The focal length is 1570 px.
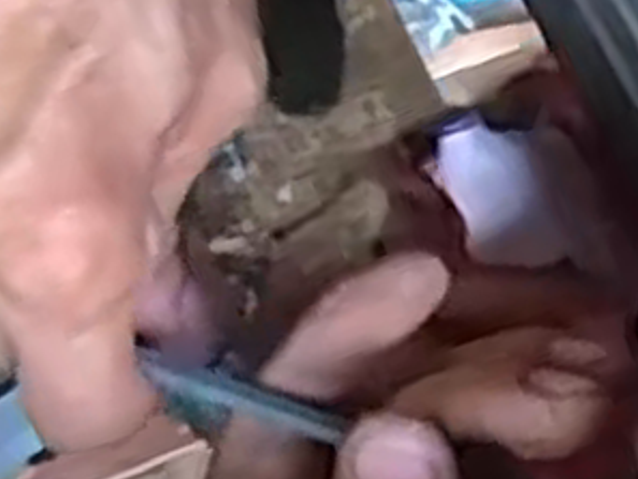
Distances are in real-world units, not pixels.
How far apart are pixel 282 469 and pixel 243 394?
0.053 ft

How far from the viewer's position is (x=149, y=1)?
24.7 cm

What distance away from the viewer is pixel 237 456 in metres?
0.284

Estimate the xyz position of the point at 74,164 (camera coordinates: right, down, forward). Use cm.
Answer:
(-3.7, -1.1, 24.3)

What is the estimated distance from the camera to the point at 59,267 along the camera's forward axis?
243mm

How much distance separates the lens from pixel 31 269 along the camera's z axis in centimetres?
24.1

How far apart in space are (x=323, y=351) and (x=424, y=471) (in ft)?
0.099

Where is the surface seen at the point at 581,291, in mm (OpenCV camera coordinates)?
(52, 10, 310)

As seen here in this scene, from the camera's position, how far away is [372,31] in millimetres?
769

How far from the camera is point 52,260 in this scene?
24.1cm

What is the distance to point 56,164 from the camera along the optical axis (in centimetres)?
24.2

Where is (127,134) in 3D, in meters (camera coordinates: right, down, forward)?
(-0.030, -0.016, 0.251)

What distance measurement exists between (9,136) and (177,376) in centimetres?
6.1

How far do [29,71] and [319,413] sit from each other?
0.079 m

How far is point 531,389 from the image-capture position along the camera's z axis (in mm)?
252

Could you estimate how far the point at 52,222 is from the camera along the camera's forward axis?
24.1cm
